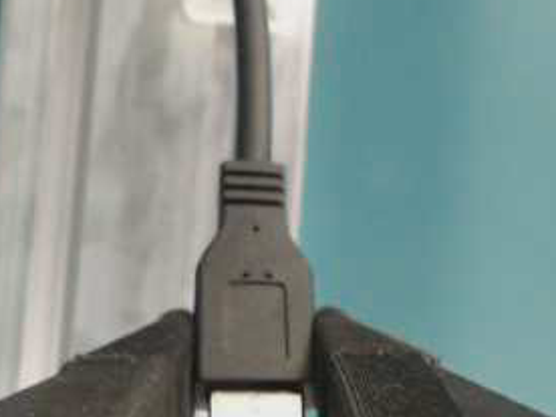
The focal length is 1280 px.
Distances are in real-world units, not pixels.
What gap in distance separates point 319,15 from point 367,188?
0.039 metres

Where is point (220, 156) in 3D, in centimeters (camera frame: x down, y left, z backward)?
(-1.0, 1.1, -24.9)

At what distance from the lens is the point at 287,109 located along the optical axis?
0.249m

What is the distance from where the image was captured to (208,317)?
15.8 centimetres

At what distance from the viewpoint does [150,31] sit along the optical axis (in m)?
0.252

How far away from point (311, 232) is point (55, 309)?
58 millimetres

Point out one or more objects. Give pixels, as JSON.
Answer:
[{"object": "USB cable", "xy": [252, 293]}]

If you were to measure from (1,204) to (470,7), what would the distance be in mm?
109

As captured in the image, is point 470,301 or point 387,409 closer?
point 387,409

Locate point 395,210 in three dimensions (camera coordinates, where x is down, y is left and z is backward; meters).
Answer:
(0.000, -0.025, -0.271)

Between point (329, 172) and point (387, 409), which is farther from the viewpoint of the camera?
point (329, 172)

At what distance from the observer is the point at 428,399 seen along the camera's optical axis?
0.112m

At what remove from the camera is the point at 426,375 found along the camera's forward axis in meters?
0.120

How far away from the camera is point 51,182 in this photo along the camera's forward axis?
245 mm

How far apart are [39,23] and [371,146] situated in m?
0.073

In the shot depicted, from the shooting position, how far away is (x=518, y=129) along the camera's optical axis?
0.275 meters

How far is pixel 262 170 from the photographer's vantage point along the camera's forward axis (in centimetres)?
16.8

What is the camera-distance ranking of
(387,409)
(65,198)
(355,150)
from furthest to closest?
(355,150)
(65,198)
(387,409)
